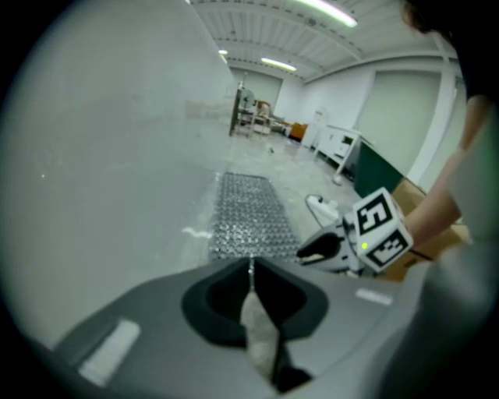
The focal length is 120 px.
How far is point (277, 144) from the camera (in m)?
2.237
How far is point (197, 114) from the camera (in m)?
0.233
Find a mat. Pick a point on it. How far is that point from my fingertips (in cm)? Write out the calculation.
Where the fingertips would meet: pixel (259, 255), depth ~ 11.0 cm
Mat: pixel (250, 215), depth ~ 53.0 cm
Forward = object depth - fingertip depth = 53.0 - 11.0 = 42.0 cm
Right of the fingertips ~ -1.3 cm
Down from the fingertips ~ 1.2 cm
Distance = sqrt(forward**2 + right**2 + down**2) = sqrt(42.0**2 + (-1.3)**2 + 1.2**2) = 42.0 cm
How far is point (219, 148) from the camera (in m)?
0.574
